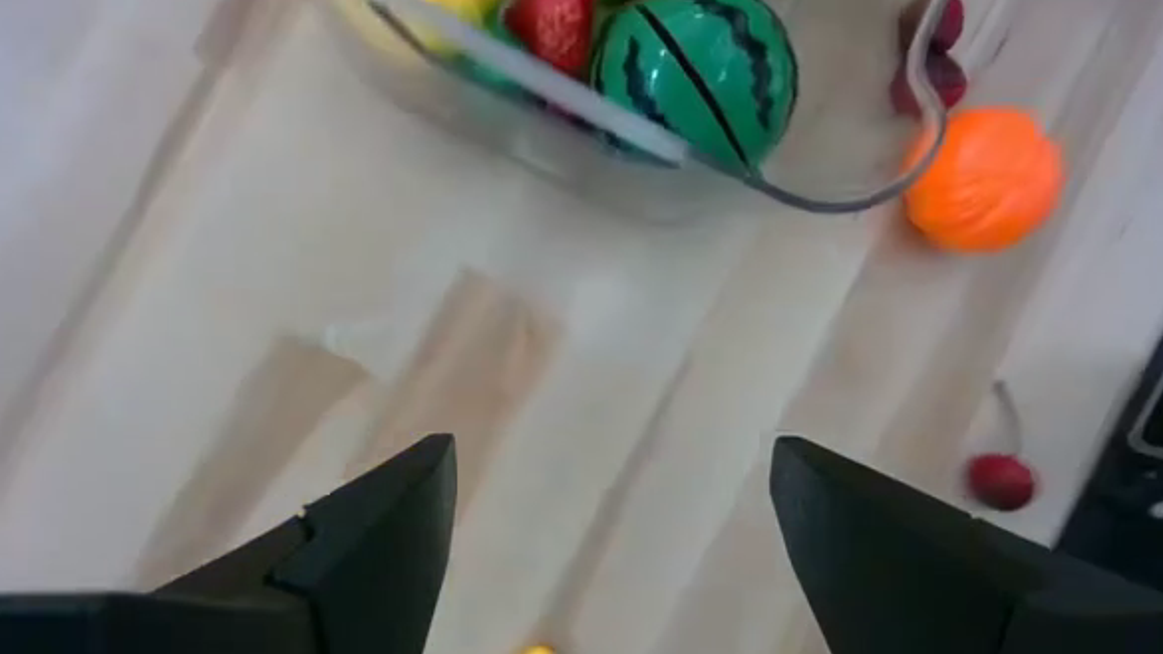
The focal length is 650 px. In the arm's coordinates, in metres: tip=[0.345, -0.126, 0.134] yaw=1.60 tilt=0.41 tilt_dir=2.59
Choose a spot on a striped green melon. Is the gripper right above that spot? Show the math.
Striped green melon: at (698, 78)
Going straight down, the gripper lands at: (506, 401)
Error right in the image ~ 0.043 m
Error up in the image ~ 0.092 m
Image right, in the arm's axes = (cos(yaw), sin(yaw)) = (cos(1.60), sin(1.60)) = (-0.029, 1.000)
Image up, in the arm's axes = (-sin(yaw), cos(yaw)) = (-1.000, -0.029)
Move = error right * image right + error up * image up = 0.043 * (-0.029, 1.000) + 0.092 * (-1.000, -0.029) = (-0.093, 0.040) m
Goal = tip + move = (0.345, -0.126) + (-0.093, 0.040) = (0.252, -0.086) m
Length of the move = sqrt((-0.093)**2 + 0.040**2) = 0.101 m
Lined up (within 0.02 m)? 0.101 >= 0.02, so no
